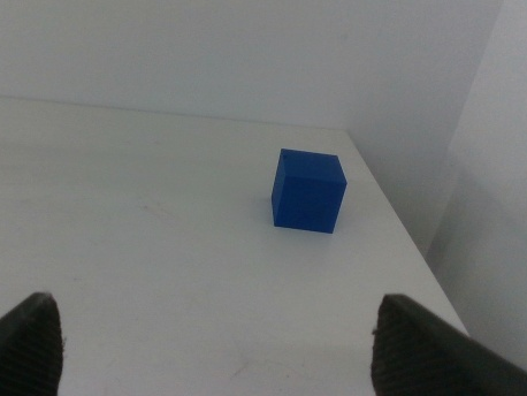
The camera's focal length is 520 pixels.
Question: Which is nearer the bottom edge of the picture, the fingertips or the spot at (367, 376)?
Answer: the spot at (367, 376)

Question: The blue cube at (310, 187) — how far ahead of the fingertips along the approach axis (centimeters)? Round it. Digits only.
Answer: 30

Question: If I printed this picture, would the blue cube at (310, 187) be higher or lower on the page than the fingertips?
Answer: higher

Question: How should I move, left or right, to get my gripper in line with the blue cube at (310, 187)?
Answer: right

